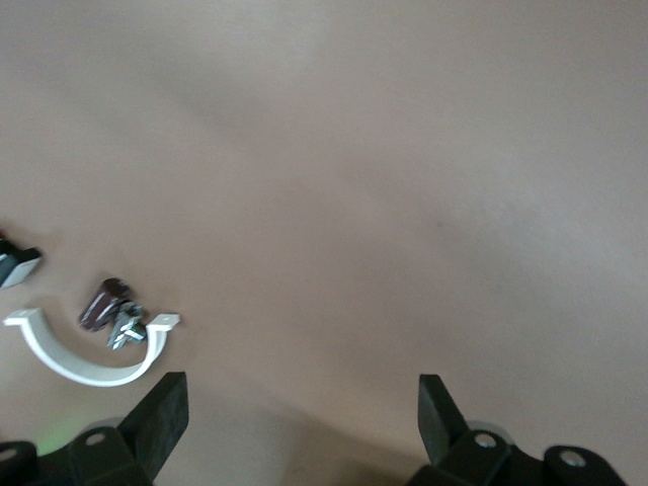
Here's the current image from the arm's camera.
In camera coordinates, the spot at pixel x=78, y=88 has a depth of 14.4 in.
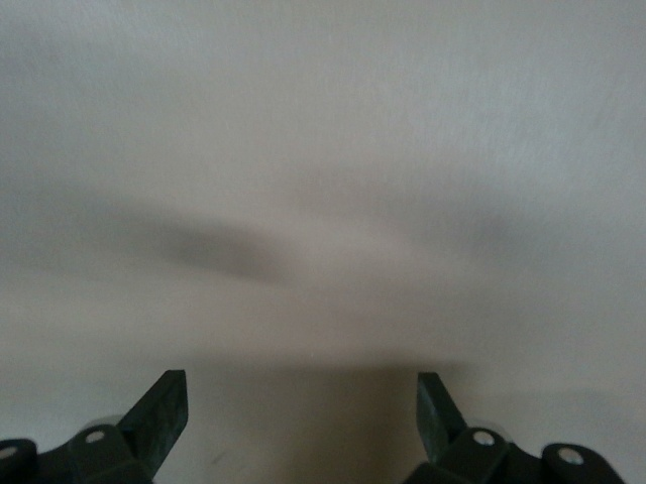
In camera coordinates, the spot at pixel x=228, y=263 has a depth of 10.0 in.
